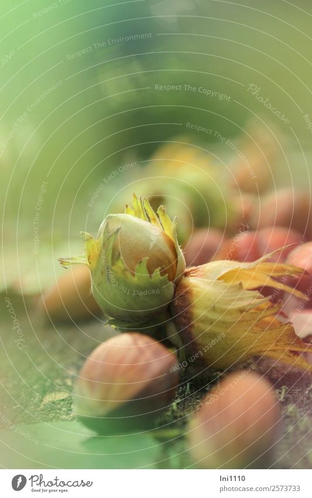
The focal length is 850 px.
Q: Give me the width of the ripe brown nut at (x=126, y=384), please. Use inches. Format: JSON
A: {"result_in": 0.6}
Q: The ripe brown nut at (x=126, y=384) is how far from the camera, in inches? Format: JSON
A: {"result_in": 5.7}
